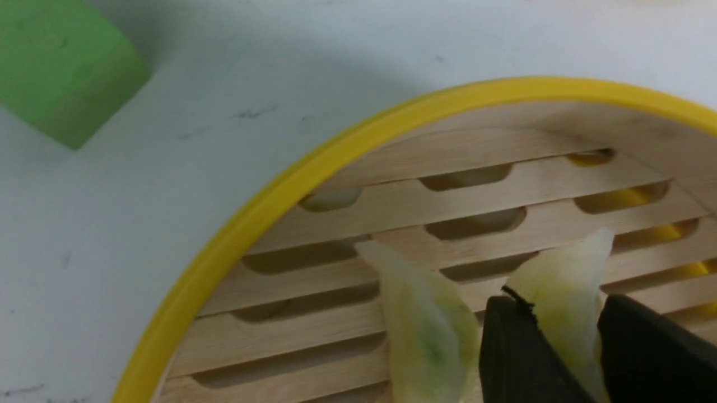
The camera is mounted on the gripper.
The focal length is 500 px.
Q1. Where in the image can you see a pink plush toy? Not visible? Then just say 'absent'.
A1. absent

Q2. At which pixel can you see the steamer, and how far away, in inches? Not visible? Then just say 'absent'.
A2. (268, 195), 5 in

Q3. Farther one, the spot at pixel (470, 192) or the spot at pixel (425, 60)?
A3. the spot at pixel (425, 60)

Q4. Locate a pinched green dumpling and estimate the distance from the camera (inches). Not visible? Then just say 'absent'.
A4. (566, 268), 5 in

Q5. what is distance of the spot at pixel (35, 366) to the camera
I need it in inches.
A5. about 6 in

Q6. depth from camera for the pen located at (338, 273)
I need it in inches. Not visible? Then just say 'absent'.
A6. absent

